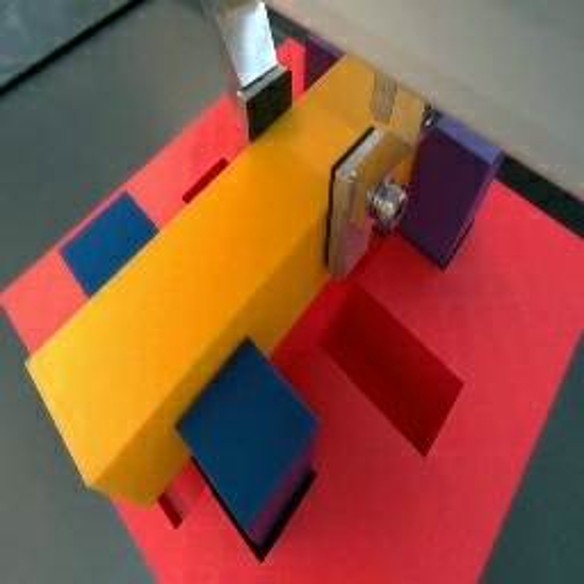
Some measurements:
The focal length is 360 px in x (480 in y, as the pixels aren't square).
Note to self: check how much farther the surface at 53,195 is from the camera than the bar at 217,297.
=> roughly 180 mm
What depth does the camera see the surface at 347,541 at?
=> roughly 138 mm
Quick one: depth of the surface at 83,354?
=> roughly 98 mm
The surface at 569,484 is how far from the camera?
=> roughly 195 mm
Say which is more distant from the camera: the surface at 126,562 or the surface at 539,398.
=> the surface at 126,562
The bar at 217,297 to the surface at 347,541, how far?
=> roughly 90 mm
what is distance of the surface at 211,76 to the camera
=> roughly 338 mm
